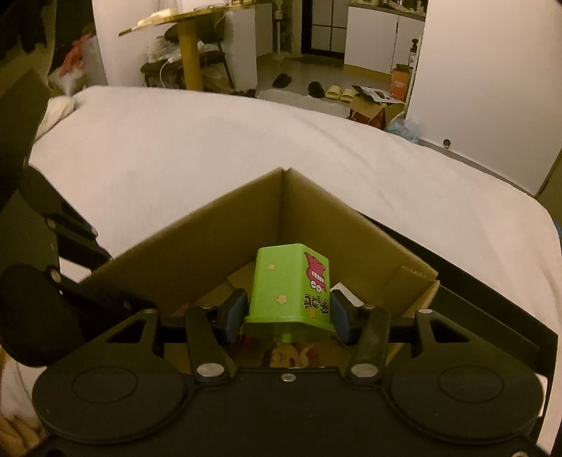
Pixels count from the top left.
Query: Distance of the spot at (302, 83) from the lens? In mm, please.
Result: It's 1737 millimetres away.
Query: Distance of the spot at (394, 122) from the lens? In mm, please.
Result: It's 1083 millimetres away.
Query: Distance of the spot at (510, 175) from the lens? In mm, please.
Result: It's 961 millimetres away.
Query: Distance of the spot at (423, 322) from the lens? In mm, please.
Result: It's 75 millimetres away.
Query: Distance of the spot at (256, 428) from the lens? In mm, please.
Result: It's 38 millimetres away.
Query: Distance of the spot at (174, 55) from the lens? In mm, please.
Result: It's 1106 millimetres away.
